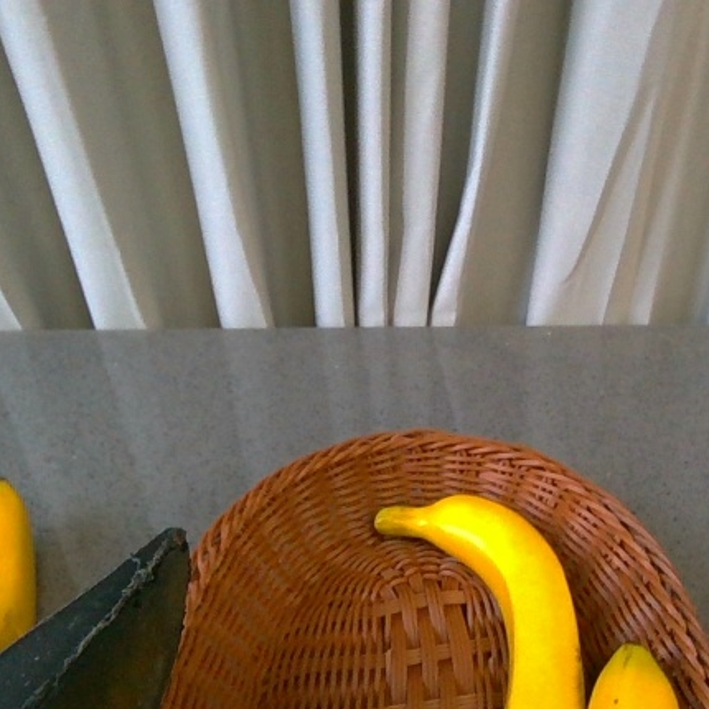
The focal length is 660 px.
How far must I translate sideways so my jaws align with the wicker basket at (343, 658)?
40 mm left
How far ahead of the fingertips, along the approach axis, is the wicker basket?
About 142 mm
